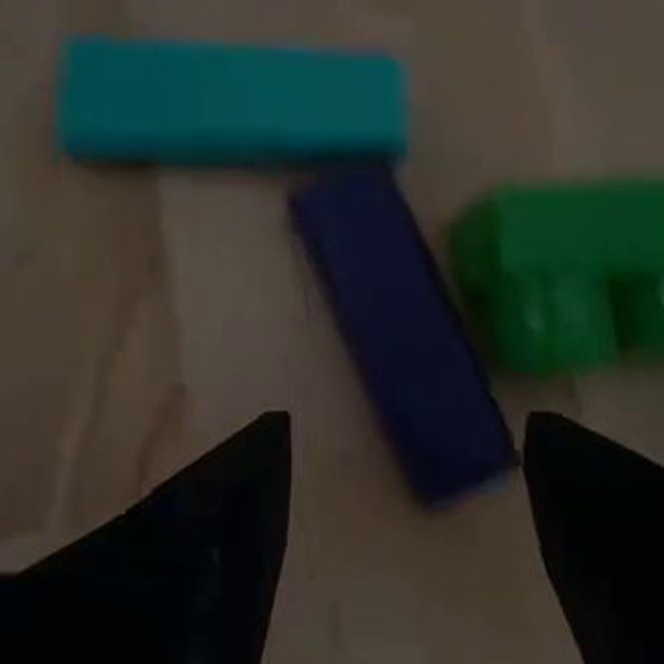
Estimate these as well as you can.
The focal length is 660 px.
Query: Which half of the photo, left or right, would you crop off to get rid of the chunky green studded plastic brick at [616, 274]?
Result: right
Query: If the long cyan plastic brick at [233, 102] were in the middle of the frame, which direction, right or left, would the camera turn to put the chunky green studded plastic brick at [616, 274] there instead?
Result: right
